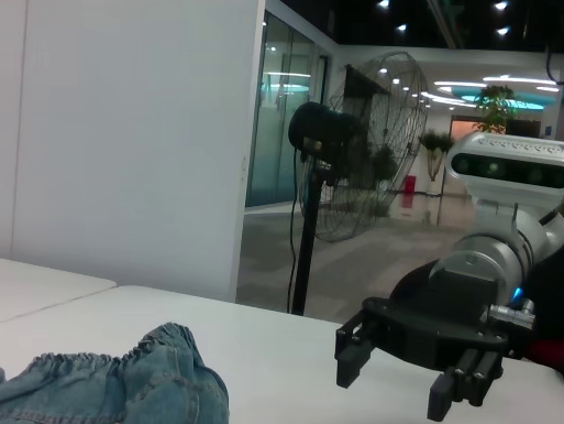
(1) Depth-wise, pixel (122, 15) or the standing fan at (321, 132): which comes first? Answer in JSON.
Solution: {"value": "pixel (122, 15)"}
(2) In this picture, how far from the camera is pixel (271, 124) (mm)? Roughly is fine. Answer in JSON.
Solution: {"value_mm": 6410}
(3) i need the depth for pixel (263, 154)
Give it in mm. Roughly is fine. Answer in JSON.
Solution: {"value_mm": 6360}
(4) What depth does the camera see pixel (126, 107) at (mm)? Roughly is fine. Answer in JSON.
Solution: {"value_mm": 1015}
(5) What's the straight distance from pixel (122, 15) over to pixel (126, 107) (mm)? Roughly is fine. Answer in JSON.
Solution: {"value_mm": 136}
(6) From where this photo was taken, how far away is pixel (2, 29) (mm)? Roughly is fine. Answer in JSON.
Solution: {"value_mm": 1060}
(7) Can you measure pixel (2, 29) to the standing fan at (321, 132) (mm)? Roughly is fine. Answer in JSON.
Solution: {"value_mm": 846}
